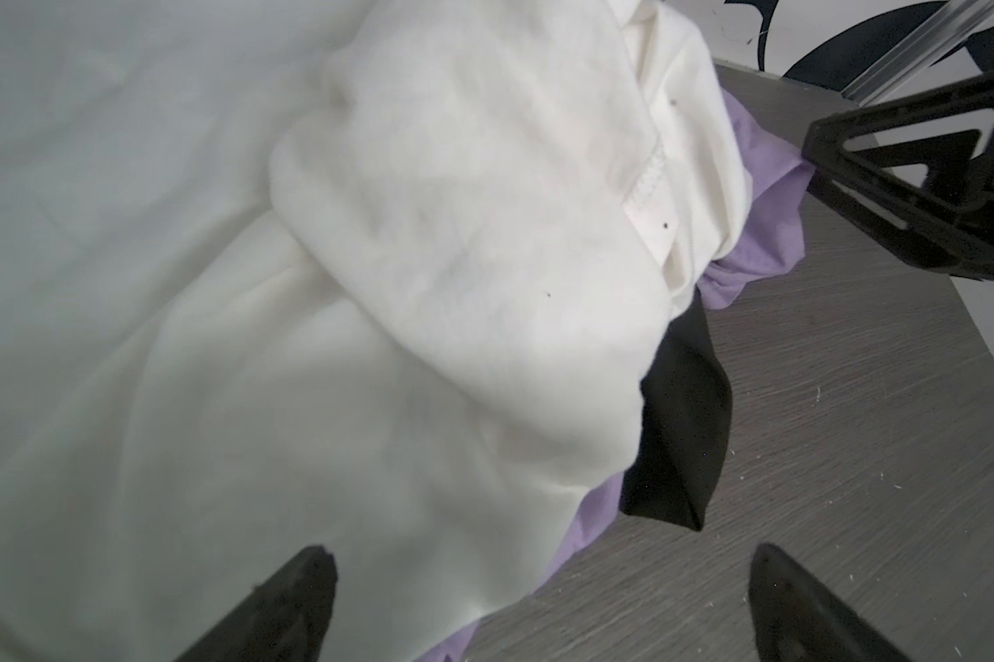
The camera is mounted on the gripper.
Q1. how far is the hand from the cloth at pixel <200, 139> at the finger tips
Tell me briefly.
A1. Roughly 0.14 metres.

